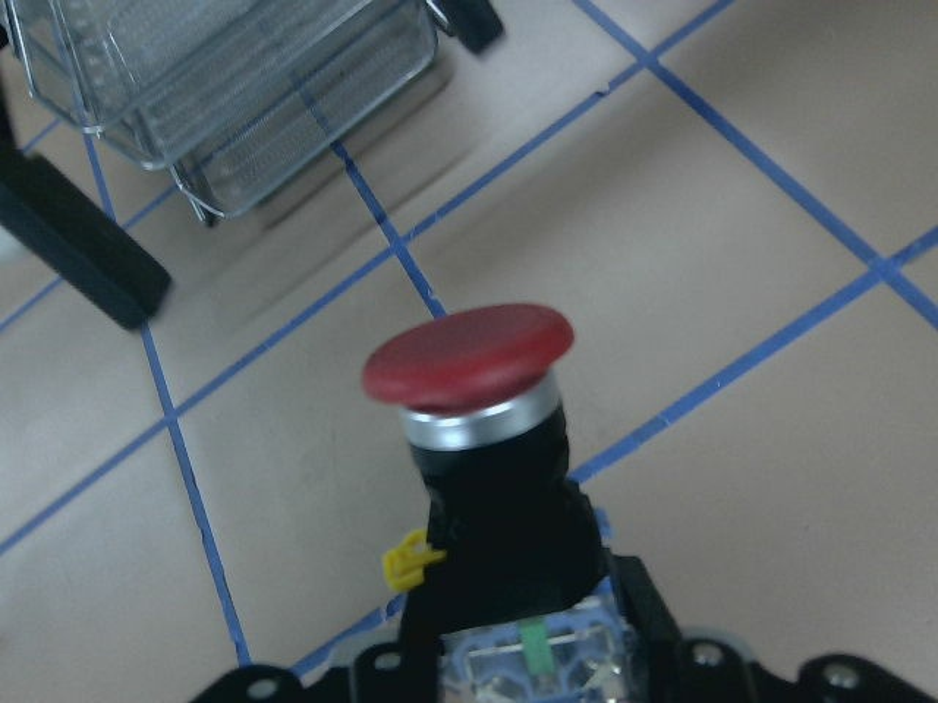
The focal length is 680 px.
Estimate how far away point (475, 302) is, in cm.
50.1
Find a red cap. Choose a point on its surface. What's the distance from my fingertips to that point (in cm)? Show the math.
Where the fingertips would meet: at (525, 597), depth ~ 16.0 cm
Red cap: at (463, 362), depth ~ 10.8 cm
Forward = object depth - fingertip depth = 10.8 - 16.0 = -5.2 cm
Right of the fingertips ~ -1.4 cm
Down from the fingertips ~ -5.6 cm
Distance = sqrt(forward**2 + right**2 + down**2) = sqrt((-5.2)**2 + (-1.4)**2 + (-5.6)**2) = 7.8 cm
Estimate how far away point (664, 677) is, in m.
0.112
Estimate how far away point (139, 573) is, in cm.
52.6
